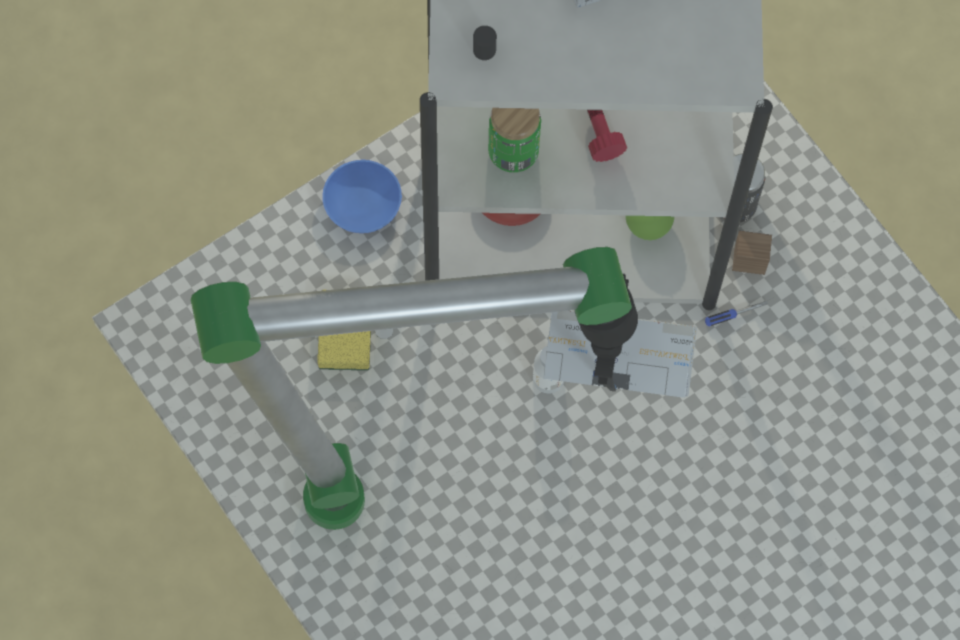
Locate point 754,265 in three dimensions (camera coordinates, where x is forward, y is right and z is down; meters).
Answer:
(3.435, 0.389, -0.077)

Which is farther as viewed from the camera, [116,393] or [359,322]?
[116,393]

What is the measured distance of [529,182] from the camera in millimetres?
3144

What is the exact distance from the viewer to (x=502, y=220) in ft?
11.341

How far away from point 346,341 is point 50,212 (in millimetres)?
1131

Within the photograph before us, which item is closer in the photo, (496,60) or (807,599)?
(496,60)

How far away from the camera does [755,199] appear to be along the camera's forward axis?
134.74 inches

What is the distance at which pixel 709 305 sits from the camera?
11.240 ft

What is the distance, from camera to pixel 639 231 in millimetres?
3420

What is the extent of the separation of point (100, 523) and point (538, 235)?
1.101 m

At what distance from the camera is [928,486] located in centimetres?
335.8

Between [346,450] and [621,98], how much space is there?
2.218 ft

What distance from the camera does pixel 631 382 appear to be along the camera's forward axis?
9.855 ft

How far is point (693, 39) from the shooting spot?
2.863 m

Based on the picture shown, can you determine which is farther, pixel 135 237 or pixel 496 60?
pixel 135 237

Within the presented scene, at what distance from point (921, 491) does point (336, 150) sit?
145.5cm

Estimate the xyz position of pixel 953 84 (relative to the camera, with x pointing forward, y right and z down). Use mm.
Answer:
(4443, 869, -432)
